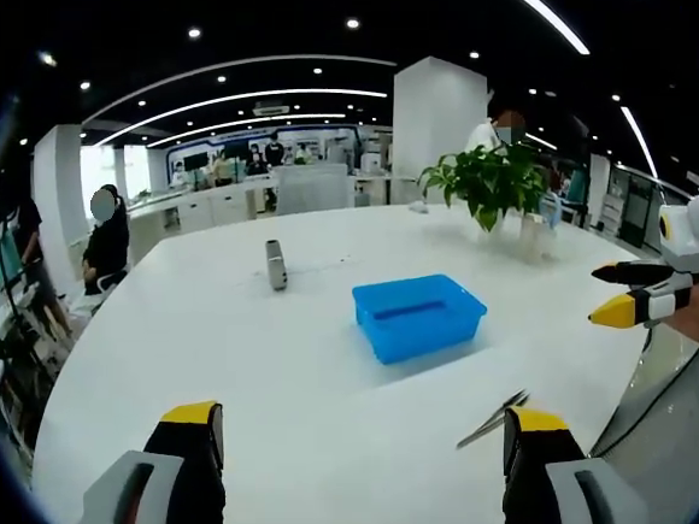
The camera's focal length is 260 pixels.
I need to know if the leafy green potted plant at (487, 183) is closer than 0.3 m to the camera.
Answer: no
depth of the point at (306, 140)
Answer in a sentence.
Answer: From where the picture was taken, the point at (306, 140) is about 4.868 m away.
Which one is closer to the lens, the white square column at (439, 122) or the point at (199, 399), in this image? Answer in a sentence.
Answer: Of the two, the white square column at (439, 122) and the point at (199, 399), the one nearest the camera is the point at (199, 399).
